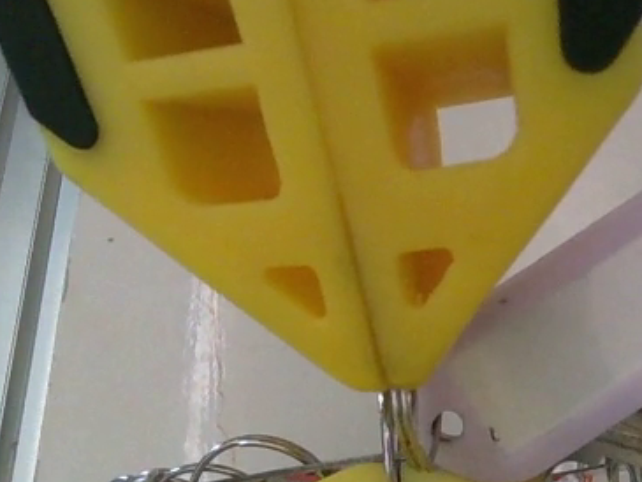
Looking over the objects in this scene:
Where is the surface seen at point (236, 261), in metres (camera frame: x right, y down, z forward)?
(-0.007, 0.002, 0.063)

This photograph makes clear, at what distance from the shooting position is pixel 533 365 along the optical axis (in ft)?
0.301

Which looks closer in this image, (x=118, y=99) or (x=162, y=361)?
(x=118, y=99)

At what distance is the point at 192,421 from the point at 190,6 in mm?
220

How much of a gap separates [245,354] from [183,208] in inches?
8.36

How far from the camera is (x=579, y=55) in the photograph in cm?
4.8

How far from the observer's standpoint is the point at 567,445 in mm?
90

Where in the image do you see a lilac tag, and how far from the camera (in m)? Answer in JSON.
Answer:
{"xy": [612, 338], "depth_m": 0.090}

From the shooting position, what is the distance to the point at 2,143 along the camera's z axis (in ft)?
1.112

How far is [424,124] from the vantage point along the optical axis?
0.231 feet

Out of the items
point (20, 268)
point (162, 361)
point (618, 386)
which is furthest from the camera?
point (20, 268)

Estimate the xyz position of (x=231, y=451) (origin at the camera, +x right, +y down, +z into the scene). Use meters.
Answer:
(-0.032, 0.076, 0.253)

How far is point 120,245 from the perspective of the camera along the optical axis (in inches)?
11.85

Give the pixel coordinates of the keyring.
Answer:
[393,424]

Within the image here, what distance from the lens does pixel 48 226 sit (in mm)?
315

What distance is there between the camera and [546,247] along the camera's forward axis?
10.28 inches

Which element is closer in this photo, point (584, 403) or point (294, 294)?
point (294, 294)

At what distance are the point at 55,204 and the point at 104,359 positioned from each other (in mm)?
80
